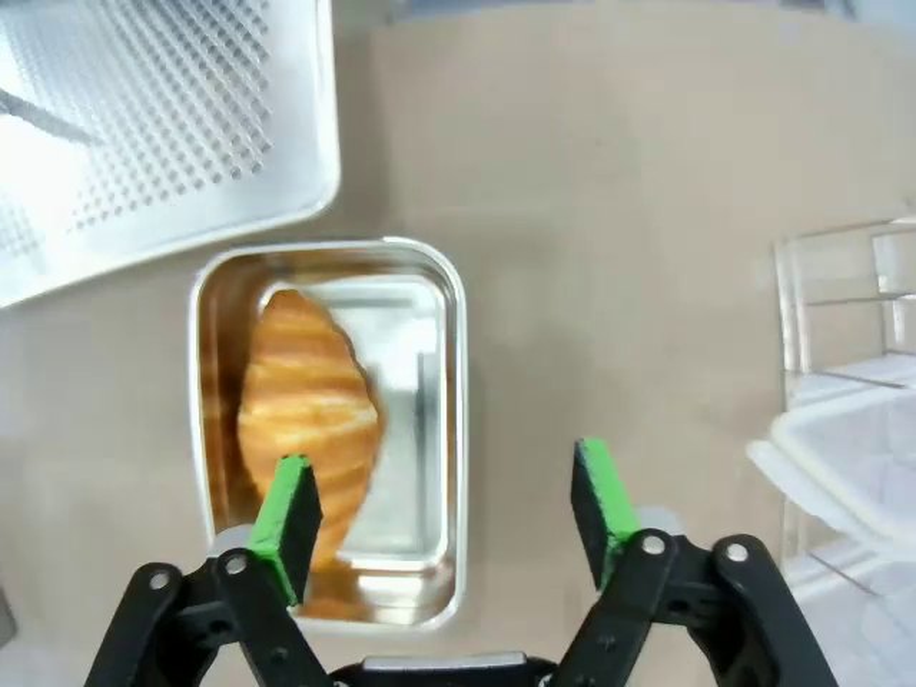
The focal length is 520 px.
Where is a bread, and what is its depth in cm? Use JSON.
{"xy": [307, 400], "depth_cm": 22.9}
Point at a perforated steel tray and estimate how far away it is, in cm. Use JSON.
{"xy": [169, 125], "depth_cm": 24.4}
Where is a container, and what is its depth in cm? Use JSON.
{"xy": [392, 292], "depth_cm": 25.9}
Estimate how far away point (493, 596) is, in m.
0.265
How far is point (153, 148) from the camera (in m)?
0.247
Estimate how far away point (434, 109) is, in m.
0.264
